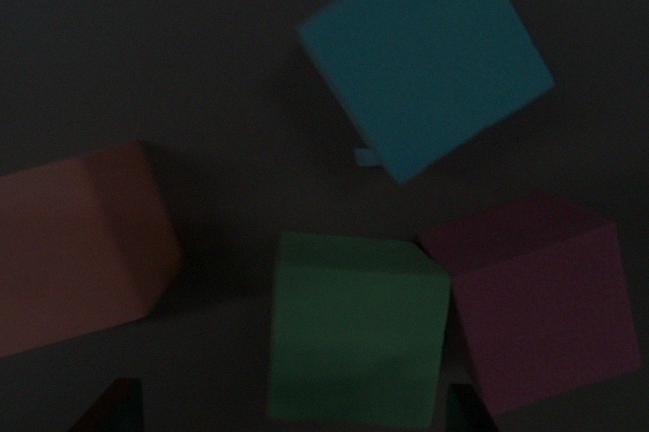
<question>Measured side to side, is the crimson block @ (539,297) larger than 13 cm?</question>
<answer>no</answer>
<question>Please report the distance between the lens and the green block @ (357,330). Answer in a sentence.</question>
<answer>The camera's distance to the green block @ (357,330) comes out to 17.7 cm.</answer>
